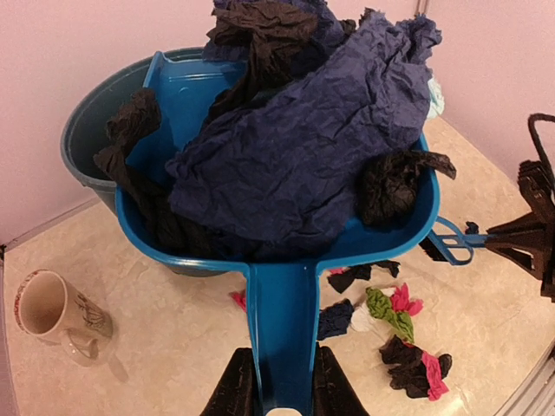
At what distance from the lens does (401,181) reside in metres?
0.102

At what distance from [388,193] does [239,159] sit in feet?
0.172

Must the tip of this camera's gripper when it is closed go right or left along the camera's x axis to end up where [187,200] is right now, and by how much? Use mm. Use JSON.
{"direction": "left", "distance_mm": 32}

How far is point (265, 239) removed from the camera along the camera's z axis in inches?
3.98

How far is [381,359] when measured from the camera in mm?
376

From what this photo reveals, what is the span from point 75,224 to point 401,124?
64.3 centimetres

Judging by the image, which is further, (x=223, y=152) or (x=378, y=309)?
(x=378, y=309)

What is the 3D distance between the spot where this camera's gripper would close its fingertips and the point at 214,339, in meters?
0.361

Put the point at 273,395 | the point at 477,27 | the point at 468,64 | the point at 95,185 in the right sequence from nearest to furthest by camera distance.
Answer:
the point at 273,395 → the point at 95,185 → the point at 477,27 → the point at 468,64

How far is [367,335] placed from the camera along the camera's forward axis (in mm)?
408

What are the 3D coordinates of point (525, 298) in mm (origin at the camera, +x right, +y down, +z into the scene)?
(446, 162, 410)

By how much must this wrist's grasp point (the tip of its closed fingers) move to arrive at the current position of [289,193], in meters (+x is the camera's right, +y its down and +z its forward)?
(0.002, -0.055, 0.004)

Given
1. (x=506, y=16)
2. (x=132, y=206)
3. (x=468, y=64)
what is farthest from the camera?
(x=468, y=64)

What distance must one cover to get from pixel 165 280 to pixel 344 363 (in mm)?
307

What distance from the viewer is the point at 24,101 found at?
371 mm

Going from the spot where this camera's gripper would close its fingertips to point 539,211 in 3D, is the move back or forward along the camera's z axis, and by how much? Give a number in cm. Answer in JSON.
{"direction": "forward", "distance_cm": 9.2}

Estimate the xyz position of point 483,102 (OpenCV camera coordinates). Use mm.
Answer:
(514, -265, 618)

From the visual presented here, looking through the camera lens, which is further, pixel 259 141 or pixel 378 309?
pixel 378 309

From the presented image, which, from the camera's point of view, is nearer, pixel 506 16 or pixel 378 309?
pixel 378 309

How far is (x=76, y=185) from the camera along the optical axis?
21.54 inches

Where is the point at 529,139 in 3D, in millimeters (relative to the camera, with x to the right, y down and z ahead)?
(583, -161, 533)

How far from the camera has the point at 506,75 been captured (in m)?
0.521

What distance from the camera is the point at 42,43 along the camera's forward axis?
32.7cm

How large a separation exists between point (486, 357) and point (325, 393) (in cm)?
47.2

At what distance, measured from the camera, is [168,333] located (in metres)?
0.418

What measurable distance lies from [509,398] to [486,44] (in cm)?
72.2

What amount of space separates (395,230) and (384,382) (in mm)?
368
